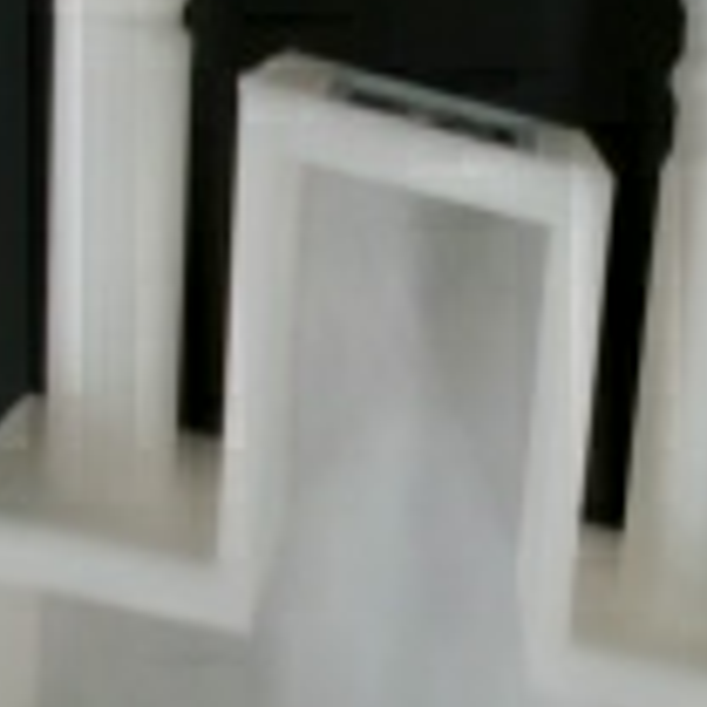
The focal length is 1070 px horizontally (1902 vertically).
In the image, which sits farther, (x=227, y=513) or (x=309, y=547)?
(x=309, y=547)

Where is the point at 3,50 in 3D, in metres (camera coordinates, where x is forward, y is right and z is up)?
(0.146, -0.043, 0.021)

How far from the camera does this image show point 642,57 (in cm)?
13.8

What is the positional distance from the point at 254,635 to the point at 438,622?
0.98 inches

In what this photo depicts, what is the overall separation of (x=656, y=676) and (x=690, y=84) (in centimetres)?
3.9

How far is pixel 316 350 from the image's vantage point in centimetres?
14.4

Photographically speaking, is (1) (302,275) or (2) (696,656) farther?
(1) (302,275)

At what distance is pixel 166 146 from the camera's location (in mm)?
128

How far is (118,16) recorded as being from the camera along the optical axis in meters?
0.124

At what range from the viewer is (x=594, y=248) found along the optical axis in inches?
4.47

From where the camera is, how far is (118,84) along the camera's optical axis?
0.125 metres

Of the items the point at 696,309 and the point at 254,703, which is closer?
the point at 696,309

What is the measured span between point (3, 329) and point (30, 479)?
0.023 m

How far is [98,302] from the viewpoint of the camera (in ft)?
0.423

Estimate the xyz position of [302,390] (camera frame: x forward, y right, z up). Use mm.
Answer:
(144, -7, -3)

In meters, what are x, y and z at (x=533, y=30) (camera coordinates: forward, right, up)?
(0.139, 0.023, 0.024)

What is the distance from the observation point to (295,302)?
0.141 metres

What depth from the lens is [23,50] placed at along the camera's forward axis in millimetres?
145

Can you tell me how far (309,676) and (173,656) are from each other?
0.059ft

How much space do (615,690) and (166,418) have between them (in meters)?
0.056
